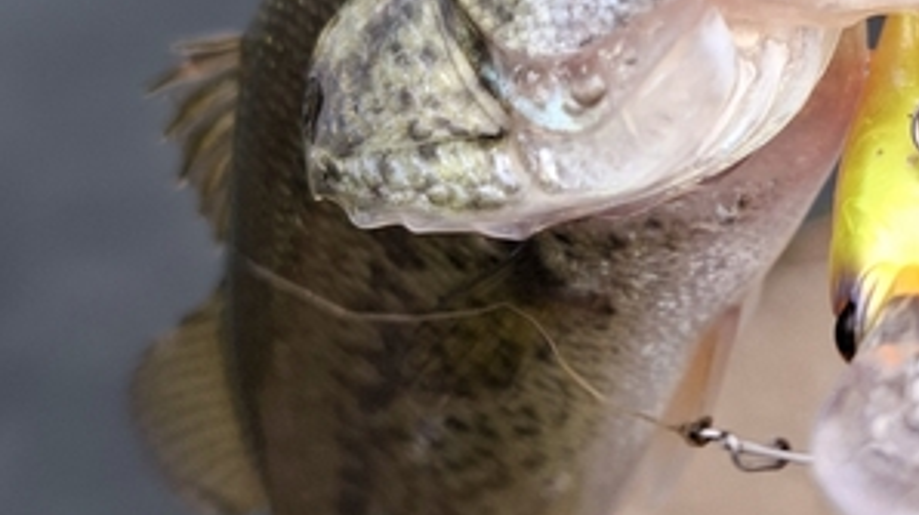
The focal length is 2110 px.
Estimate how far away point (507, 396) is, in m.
0.313
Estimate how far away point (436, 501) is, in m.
0.332
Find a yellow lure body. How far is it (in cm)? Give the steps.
Location: (902, 189)
Edges: (861, 340), (911, 13)
Size in the image = sqrt((911 - 861)**2 + (340 - 13)**2) = 331 px
Real size ~ 3.6 cm
Distance from the camera = focal length * real size / size in the image = 2110 * 3.6 / 331 = 22.9 cm
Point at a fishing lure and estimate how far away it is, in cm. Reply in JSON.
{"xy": [911, 337], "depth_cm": 21.5}
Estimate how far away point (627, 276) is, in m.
0.287
